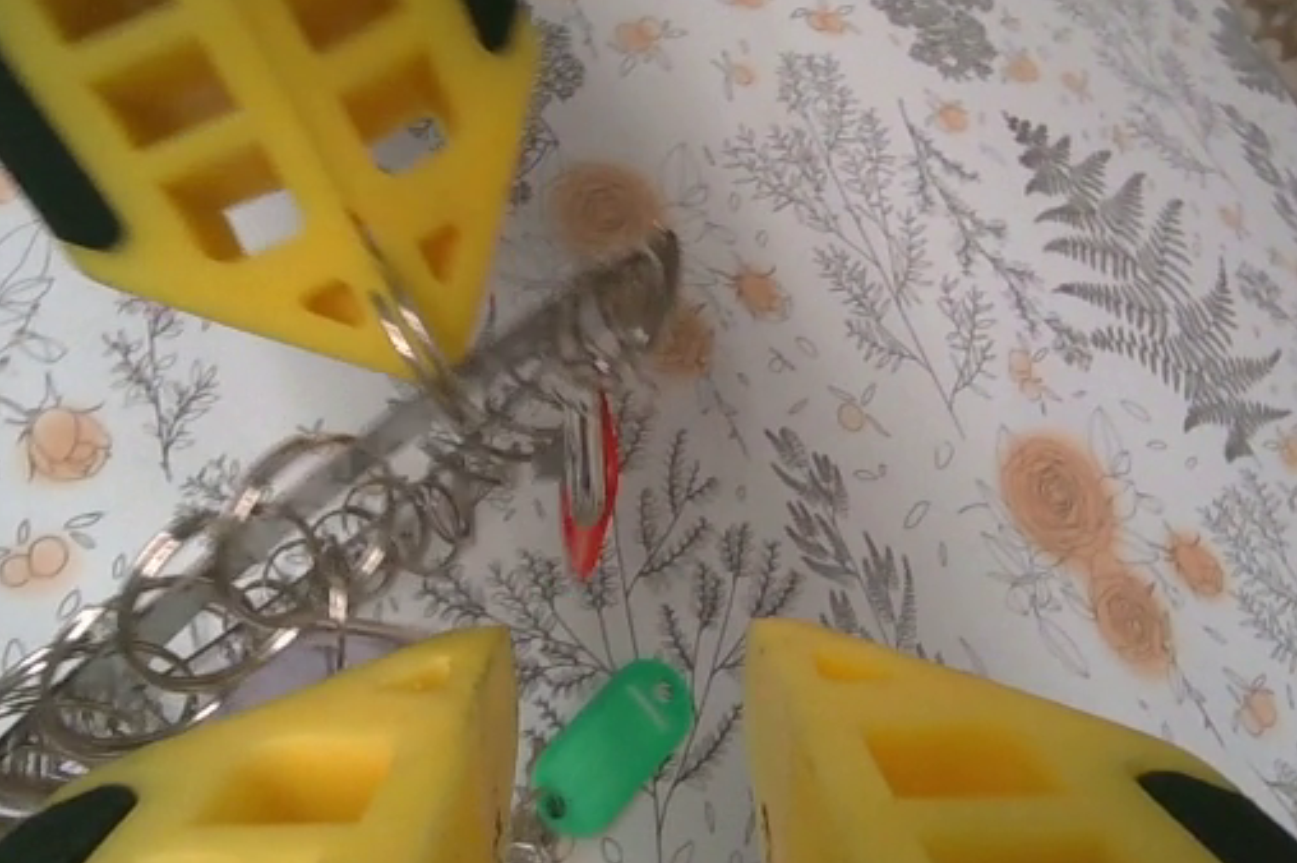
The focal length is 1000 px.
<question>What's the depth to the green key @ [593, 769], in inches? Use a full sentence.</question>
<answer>The depth of the green key @ [593, 769] is 9.1 in.</answer>
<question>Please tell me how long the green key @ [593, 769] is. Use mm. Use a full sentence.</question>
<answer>Along its longest axis, the green key @ [593, 769] measures 48 mm.</answer>
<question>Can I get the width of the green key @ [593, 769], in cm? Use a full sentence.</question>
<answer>The breadth of the green key @ [593, 769] is about 2.2 cm.</answer>
